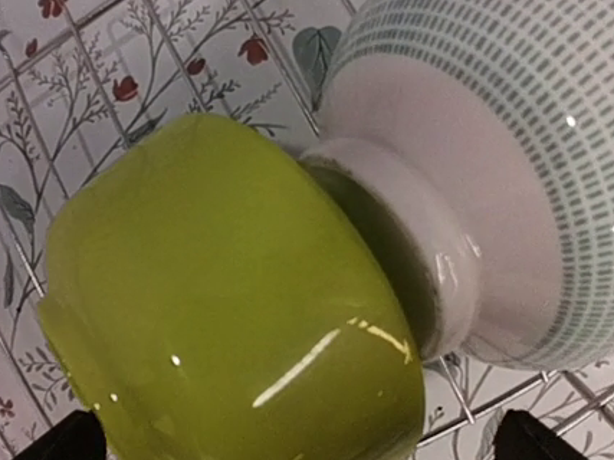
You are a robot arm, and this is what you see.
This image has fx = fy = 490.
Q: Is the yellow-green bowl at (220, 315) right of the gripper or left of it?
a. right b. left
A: b.
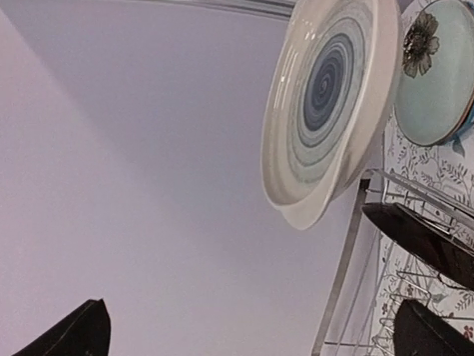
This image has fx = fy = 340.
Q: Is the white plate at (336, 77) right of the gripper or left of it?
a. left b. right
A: b.
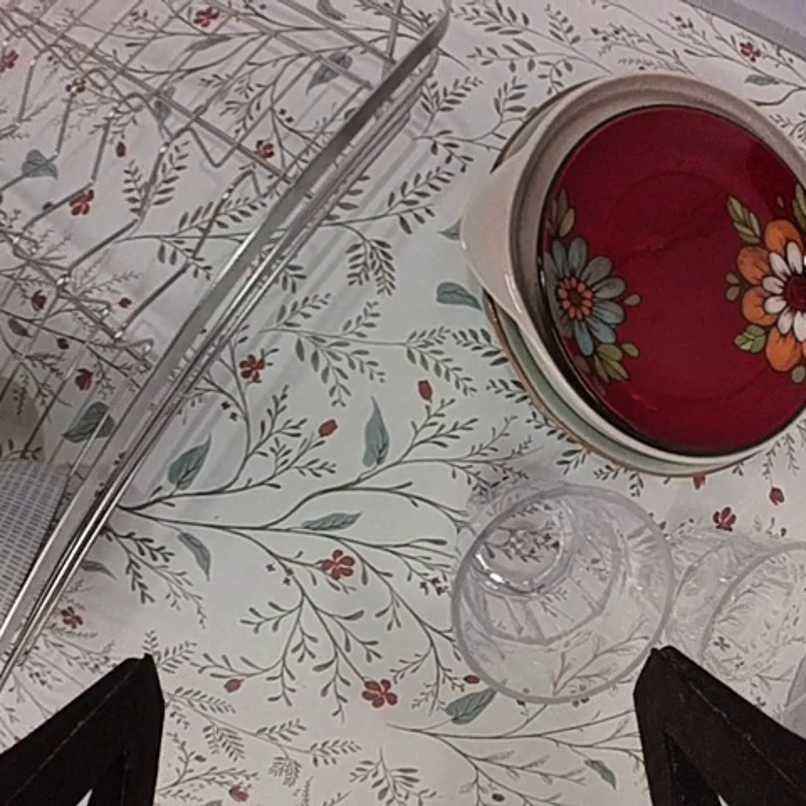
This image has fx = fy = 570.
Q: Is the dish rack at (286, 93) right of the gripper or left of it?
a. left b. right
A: a.
